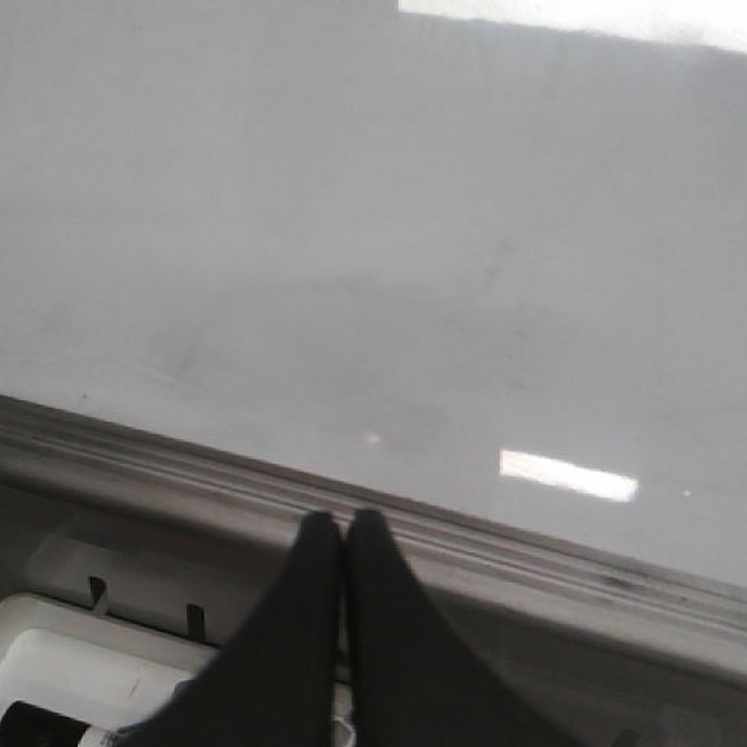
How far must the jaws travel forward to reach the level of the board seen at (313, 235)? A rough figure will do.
roughly 10cm
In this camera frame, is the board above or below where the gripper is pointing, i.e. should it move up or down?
up
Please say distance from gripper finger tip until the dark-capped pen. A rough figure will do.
roughly 22cm
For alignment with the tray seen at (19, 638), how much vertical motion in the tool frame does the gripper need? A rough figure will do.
14cm down
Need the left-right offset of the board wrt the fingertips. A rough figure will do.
1cm to the left
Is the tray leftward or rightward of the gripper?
left
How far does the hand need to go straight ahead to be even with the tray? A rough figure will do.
roughly 15cm
